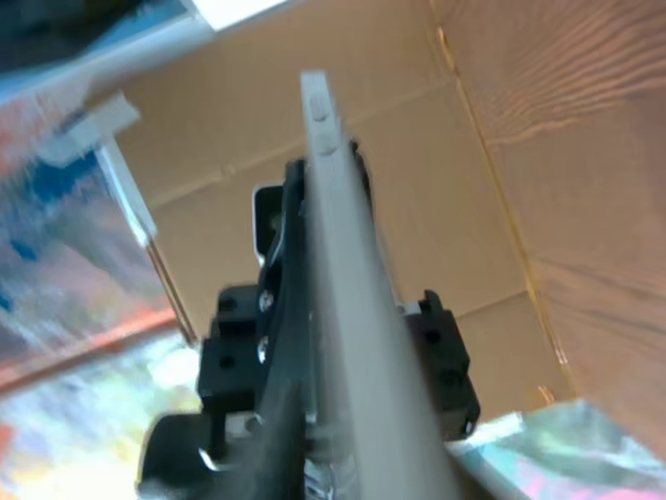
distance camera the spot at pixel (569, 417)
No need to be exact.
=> around 33 inches
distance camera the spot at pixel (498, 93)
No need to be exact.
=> around 24 inches
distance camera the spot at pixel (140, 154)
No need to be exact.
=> around 30 inches
